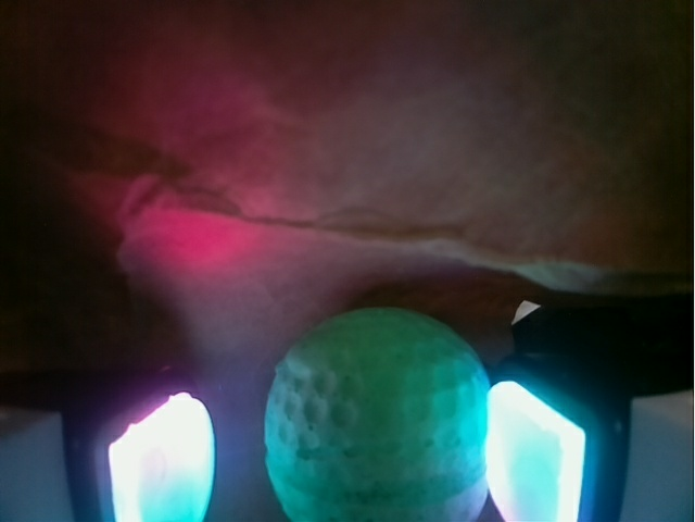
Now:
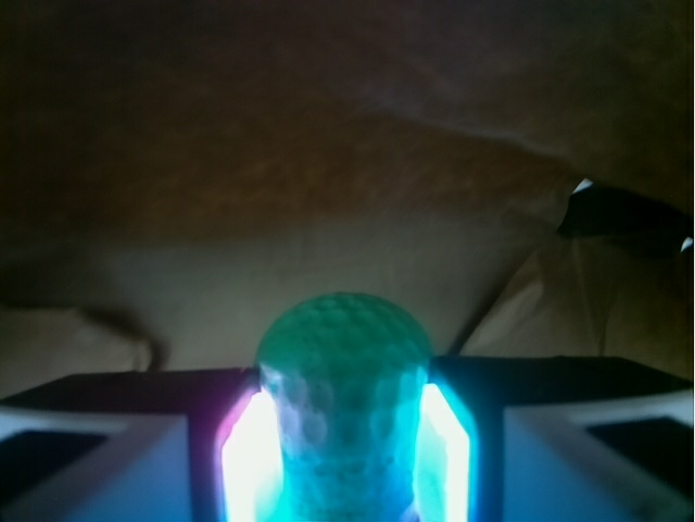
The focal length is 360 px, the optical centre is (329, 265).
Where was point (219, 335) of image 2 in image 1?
out of view
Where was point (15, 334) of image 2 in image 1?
out of view
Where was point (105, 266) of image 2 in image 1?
out of view
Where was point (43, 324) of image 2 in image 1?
out of view
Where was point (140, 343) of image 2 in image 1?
out of view
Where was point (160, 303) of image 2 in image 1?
out of view
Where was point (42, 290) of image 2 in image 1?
out of view
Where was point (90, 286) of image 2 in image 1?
out of view
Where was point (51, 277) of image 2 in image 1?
out of view
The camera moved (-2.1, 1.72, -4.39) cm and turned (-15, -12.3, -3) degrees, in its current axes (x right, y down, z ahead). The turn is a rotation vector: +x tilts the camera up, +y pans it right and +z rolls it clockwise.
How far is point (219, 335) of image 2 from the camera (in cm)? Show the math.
Same point in image 1: out of view, so can't triangulate
Estimated depth ~ 11.4 cm
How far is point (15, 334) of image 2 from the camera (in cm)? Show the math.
Same point in image 1: out of view, so can't triangulate
Estimated depth ~ 10.2 cm
